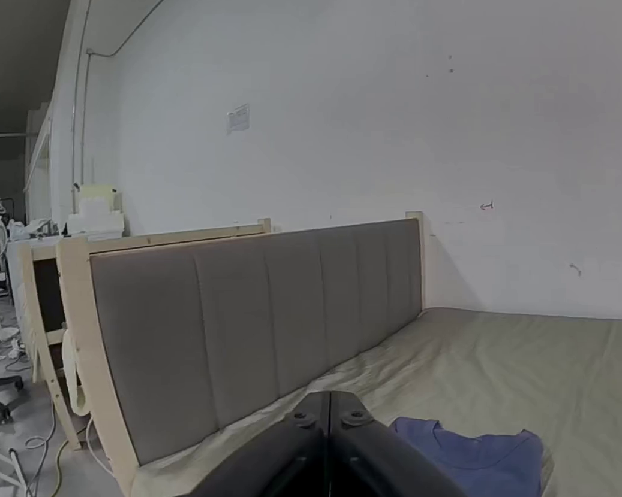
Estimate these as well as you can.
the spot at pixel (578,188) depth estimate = 903 mm
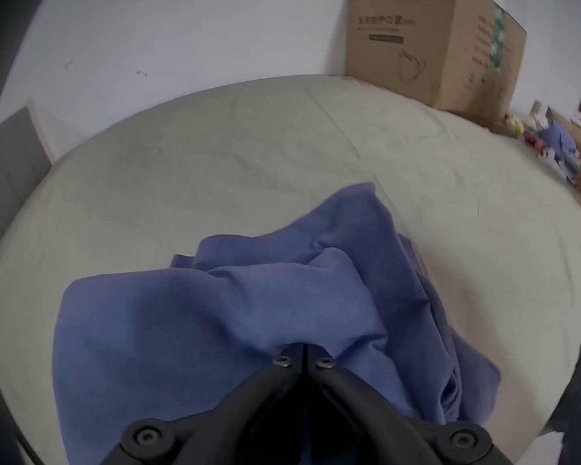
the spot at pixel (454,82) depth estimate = 469 mm
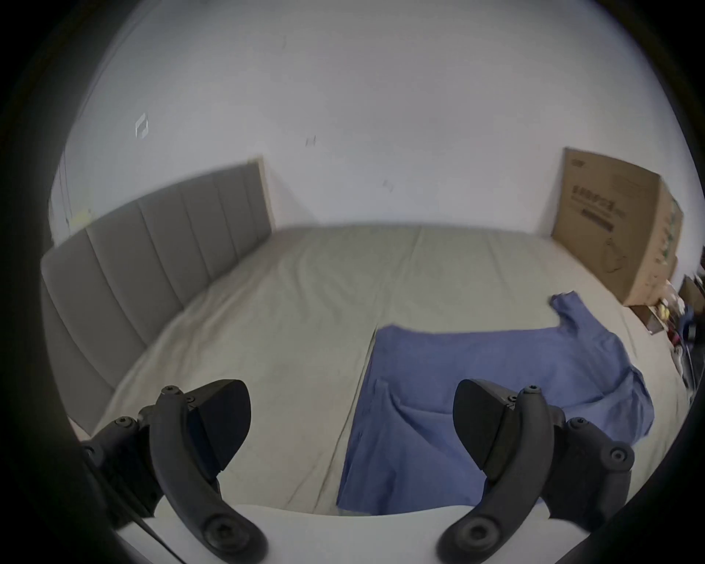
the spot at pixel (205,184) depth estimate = 535 mm
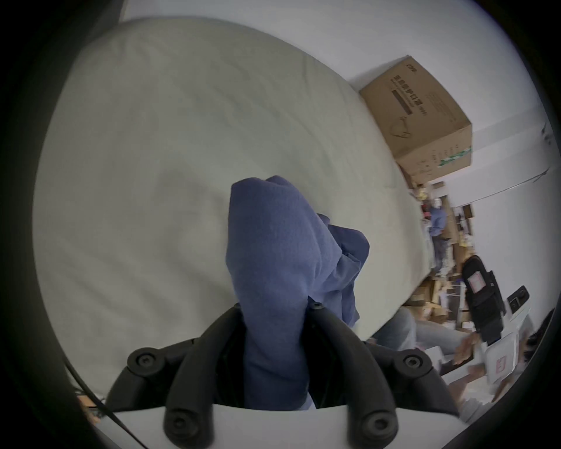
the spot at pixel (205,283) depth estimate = 163 mm
